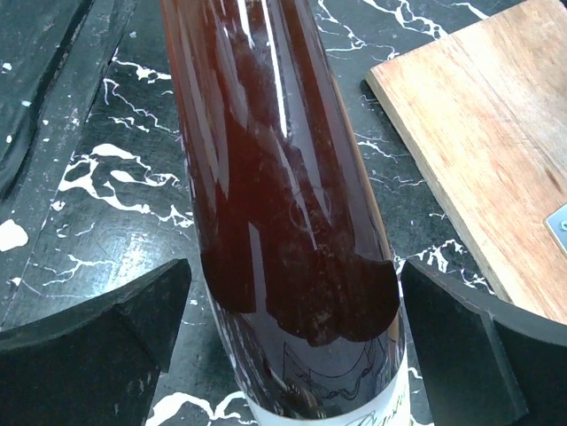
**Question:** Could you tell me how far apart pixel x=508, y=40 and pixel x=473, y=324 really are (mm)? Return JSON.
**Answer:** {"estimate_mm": 339}

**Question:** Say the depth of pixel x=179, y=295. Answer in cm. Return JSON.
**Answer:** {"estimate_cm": 14.0}

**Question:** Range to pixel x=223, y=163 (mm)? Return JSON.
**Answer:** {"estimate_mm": 100}

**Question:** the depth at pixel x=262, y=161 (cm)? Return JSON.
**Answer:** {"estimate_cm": 9.6}

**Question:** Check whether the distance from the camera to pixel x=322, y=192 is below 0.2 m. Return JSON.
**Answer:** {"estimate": true}

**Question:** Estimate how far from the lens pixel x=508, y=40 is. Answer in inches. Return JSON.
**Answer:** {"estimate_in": 13.0}

